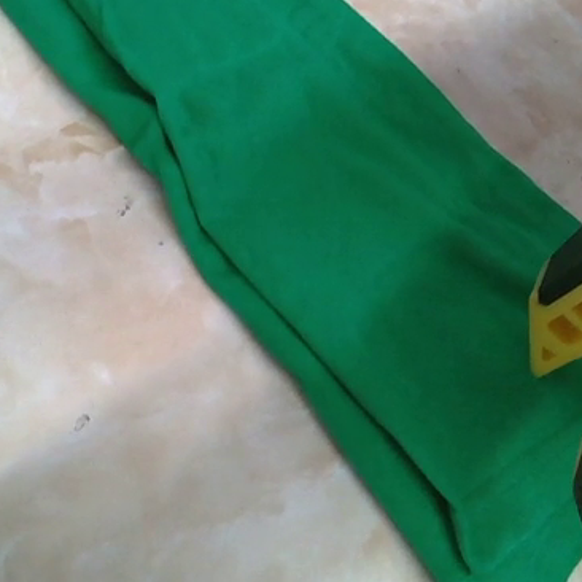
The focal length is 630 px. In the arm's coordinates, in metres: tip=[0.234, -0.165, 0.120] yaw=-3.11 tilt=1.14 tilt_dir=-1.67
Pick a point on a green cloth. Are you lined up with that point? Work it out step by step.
Green cloth: pixel (374, 240)
Where the gripper would land if lowered vertically: (156, 570)
Gap right in the image: about 0.077 m
Gap up in the image: about 0.126 m
Image right, in the arm's axes = (cos(yaw), sin(yaw)) = (cos(-3.11), sin(-3.11)) = (-1.000, -0.032)
Image up, in the arm's axes = (-sin(yaw), cos(yaw)) = (0.032, -1.000)
Move = gap right * image right + gap up * image up = 0.077 * (-1.000, -0.032) + 0.126 * (0.032, -1.000) = (-0.073, -0.128) m
Target = tip + move = (0.234, -0.165) + (-0.073, -0.128) = (0.161, -0.293) m
Distance to move = sqrt((-0.073)^2 + (-0.128)^2) = 0.147 m
Lined up (within 0.02 m)? 0.147 >= 0.02, so no
